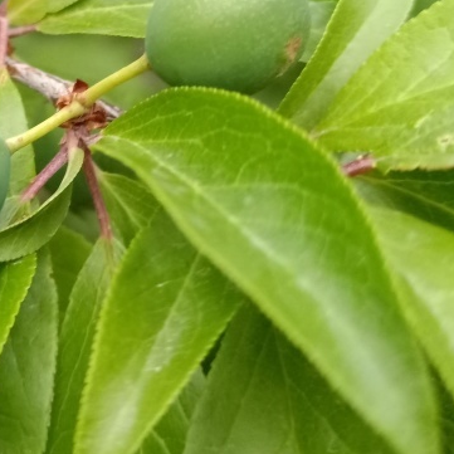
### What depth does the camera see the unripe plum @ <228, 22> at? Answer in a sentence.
Looking through the camera, the unripe plum @ <228, 22> is about 0.151 m away.

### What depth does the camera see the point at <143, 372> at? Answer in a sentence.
Looking through the camera, the point at <143, 372> is about 0.136 m away.

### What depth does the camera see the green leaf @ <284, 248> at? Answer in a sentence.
Looking through the camera, the green leaf @ <284, 248> is about 0.128 m away.

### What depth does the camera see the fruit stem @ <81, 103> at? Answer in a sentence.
Looking through the camera, the fruit stem @ <81, 103> is about 0.161 m away.

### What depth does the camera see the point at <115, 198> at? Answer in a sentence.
Looking through the camera, the point at <115, 198> is about 0.171 m away.

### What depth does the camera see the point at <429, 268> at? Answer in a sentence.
Looking through the camera, the point at <429, 268> is about 0.130 m away.

